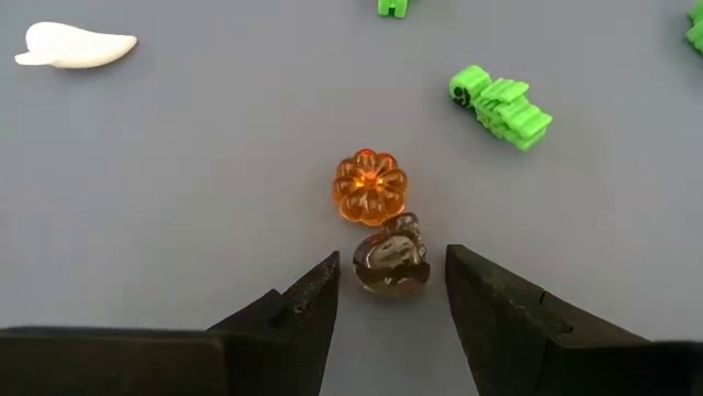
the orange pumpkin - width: 22 millimetres
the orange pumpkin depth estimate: 108 millimetres
